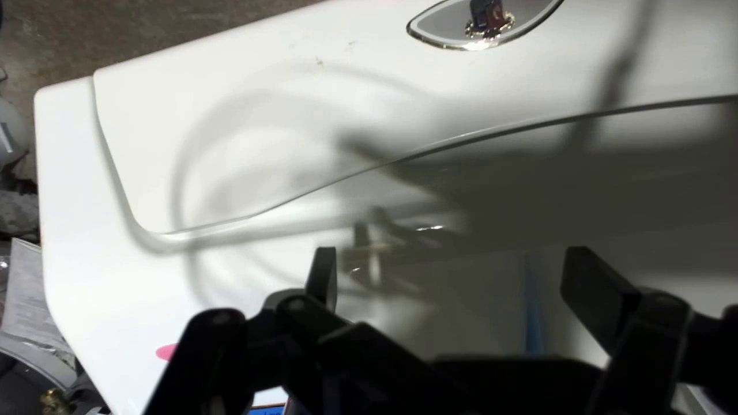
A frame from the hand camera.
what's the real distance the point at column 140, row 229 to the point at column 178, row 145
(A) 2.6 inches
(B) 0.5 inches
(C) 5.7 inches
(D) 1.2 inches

A

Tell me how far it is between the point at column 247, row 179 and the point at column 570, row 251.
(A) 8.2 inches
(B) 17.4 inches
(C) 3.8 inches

A

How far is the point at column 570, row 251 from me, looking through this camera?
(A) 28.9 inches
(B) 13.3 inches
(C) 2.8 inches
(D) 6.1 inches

D

